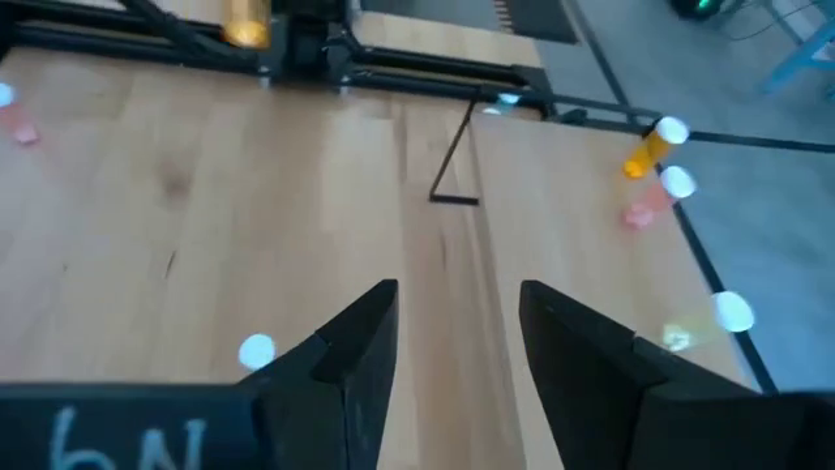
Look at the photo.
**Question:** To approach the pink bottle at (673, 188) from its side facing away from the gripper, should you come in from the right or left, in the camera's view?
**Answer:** right

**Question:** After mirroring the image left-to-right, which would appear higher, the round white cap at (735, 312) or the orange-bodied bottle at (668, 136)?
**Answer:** the orange-bodied bottle

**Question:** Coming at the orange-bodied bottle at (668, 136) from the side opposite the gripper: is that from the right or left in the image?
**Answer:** right

